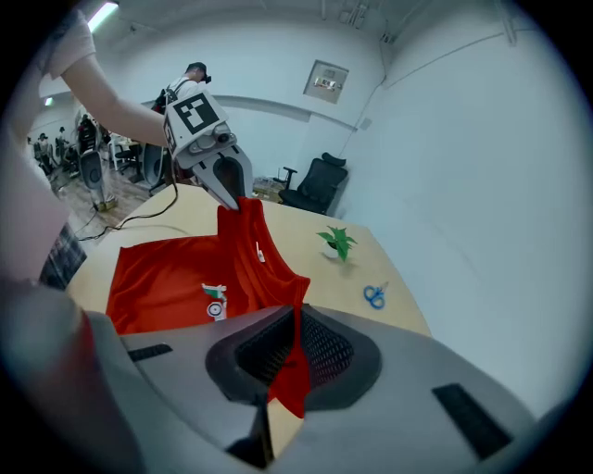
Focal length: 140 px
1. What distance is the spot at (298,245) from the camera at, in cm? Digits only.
43.7
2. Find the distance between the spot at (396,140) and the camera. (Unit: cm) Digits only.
82.8
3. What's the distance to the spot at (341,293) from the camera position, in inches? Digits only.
13.4
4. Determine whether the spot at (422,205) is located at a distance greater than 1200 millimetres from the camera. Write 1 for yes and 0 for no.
0
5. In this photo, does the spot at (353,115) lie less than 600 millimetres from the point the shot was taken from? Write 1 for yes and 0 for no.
0
